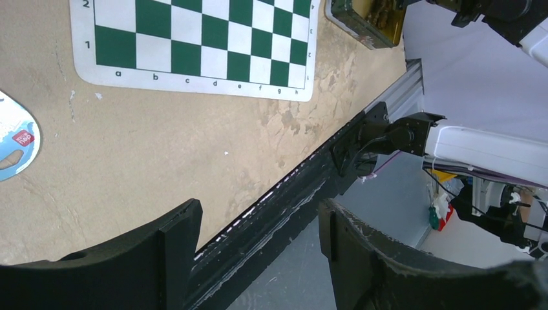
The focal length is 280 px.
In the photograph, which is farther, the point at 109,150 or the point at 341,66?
the point at 341,66

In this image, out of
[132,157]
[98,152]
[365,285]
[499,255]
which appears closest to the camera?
[365,285]

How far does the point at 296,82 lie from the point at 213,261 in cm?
30.2

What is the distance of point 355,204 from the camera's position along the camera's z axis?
617mm

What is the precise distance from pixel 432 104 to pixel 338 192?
411mm

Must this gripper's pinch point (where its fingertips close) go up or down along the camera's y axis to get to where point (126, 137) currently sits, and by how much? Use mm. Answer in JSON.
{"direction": "up", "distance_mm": 47}

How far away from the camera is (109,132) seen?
29.1cm

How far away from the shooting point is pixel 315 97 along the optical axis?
0.487 meters

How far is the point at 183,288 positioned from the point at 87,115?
0.781 ft

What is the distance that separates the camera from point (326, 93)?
1.651 feet

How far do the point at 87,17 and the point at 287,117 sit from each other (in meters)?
0.282

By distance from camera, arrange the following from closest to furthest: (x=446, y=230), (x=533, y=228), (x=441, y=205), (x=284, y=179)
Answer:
(x=284, y=179) < (x=533, y=228) < (x=441, y=205) < (x=446, y=230)

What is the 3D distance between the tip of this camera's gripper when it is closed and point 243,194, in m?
0.278

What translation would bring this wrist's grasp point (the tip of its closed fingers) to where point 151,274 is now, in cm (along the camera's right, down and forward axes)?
(-3.2, 1.2, -6.1)

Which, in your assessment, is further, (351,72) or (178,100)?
(351,72)

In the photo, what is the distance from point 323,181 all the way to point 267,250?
16.6 centimetres

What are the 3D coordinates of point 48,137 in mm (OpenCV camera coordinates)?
(-216, -19, 259)

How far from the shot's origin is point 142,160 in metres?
0.317

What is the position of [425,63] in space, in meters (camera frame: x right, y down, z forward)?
(0.376, -0.240, 0.704)

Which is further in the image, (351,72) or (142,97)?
(351,72)

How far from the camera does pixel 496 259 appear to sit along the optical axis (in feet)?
7.827

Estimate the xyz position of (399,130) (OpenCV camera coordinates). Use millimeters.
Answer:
(210, -47, 482)

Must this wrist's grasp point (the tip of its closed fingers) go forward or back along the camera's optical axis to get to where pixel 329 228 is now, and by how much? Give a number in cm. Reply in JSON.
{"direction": "back", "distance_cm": 2.0}

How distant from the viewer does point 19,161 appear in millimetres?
248

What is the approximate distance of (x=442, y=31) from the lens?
0.632m

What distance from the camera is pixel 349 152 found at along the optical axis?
0.559 meters

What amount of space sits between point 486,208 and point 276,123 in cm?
128.9
